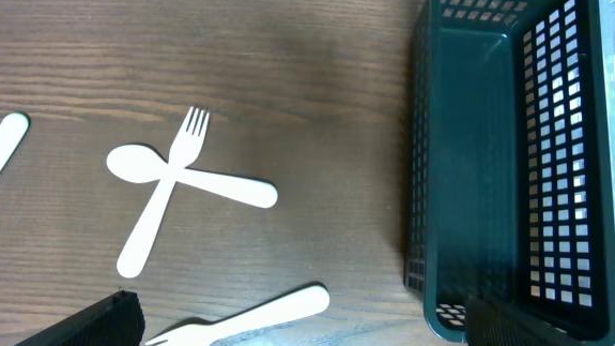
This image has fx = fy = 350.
Query: What vertical offset, in the gripper frame, lies between the fork at (181, 344) and the gripper's approach axis?
Result: down: 17.5 cm
Query: can u tell if the white spoon at (136, 164) is left or right of gripper
Result: left
Query: Would lining up on the fork at (181, 344) mean heading right?
Result: no
